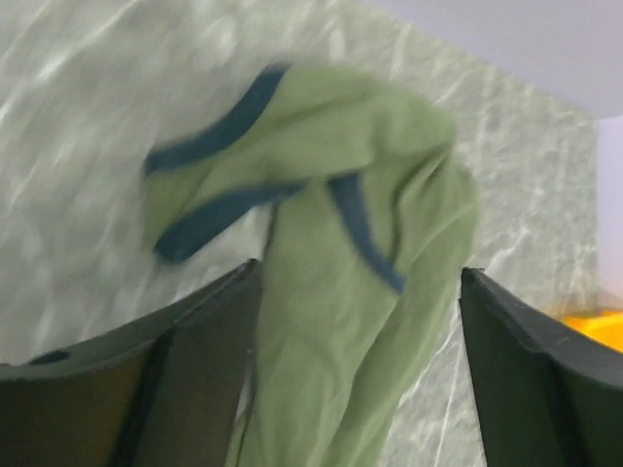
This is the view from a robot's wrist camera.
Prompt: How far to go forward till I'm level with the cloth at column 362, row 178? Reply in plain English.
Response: The cloth lies ahead of the gripper tips, along the gripper axis, by 0.171 m.

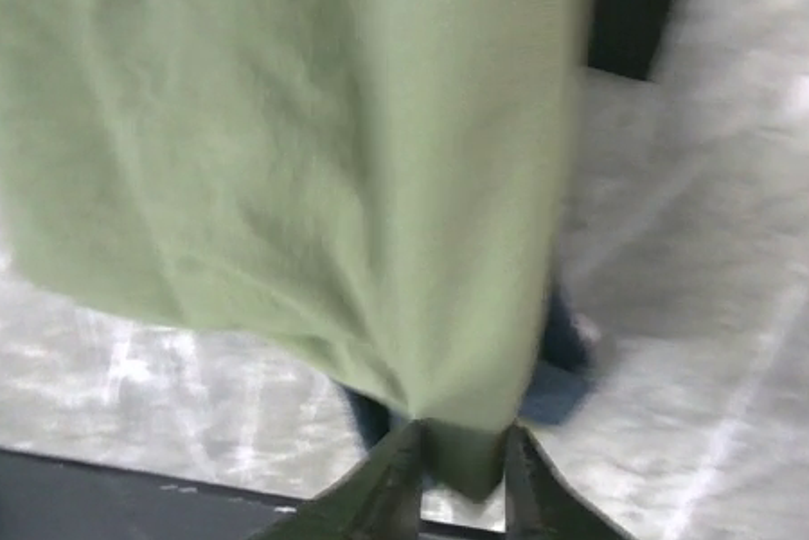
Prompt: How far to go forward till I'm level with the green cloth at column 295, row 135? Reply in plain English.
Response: The green cloth lies ahead of the gripper tips, along the gripper axis, by 0.090 m.

